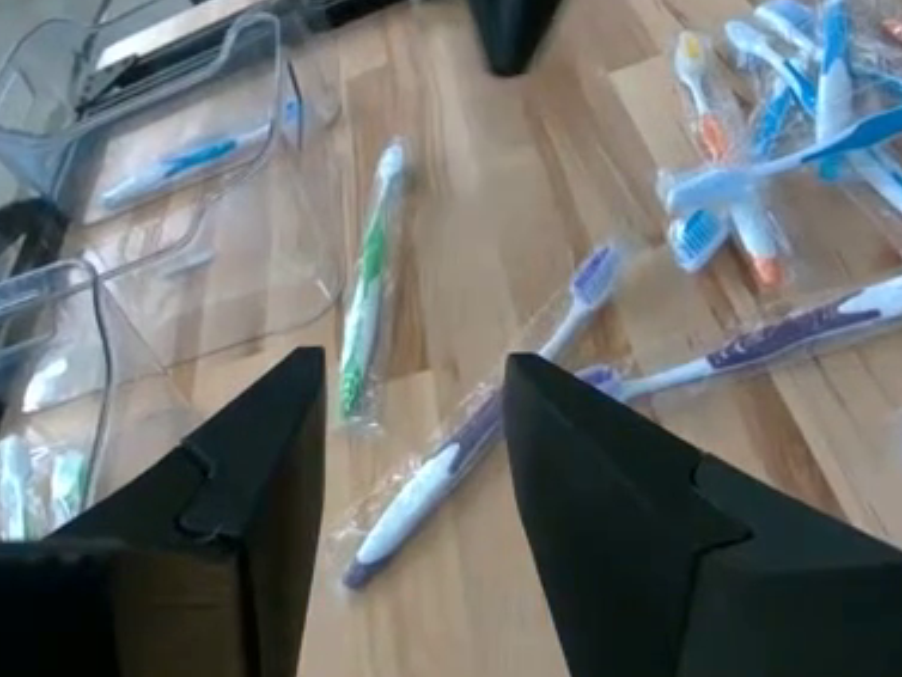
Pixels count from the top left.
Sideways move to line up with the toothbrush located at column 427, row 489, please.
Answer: 0.8 inches right
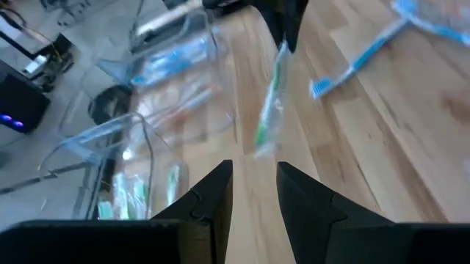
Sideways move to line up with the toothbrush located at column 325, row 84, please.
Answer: 4.1 inches right
